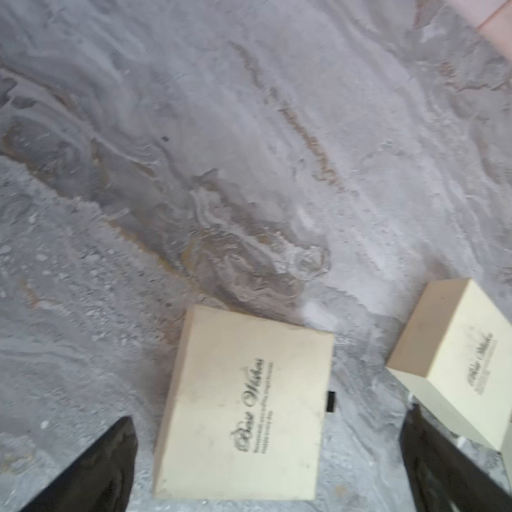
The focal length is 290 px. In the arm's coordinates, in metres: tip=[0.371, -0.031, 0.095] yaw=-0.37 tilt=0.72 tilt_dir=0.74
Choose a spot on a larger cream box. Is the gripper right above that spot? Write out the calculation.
Larger cream box: at (243, 418)
Spot straight below the gripper: (235, 391)
Error right in the picture ≈ 0.005 m
Error up in the picture ≈ -0.012 m
Picture right, in the arm's axes = (cos(yaw), sin(yaw)) = (cos(-0.37), sin(-0.37)) = (0.932, -0.362)
Picture up, in the arm's axes = (-sin(yaw), cos(yaw)) = (0.362, 0.932)
Move = error right * picture right + error up * picture up = 0.005 * (0.932, -0.362) + (-0.012) * (0.362, 0.932) = (0.000, -0.013) m
Target = tip + move = (0.371, -0.031) + (0.000, -0.013) = (0.371, -0.044) m
Distance to move = sqrt(0.000^2 + (-0.013)^2) = 0.013 m
Lined up (within 0.02 m)? 0.013 < 0.02, so yes
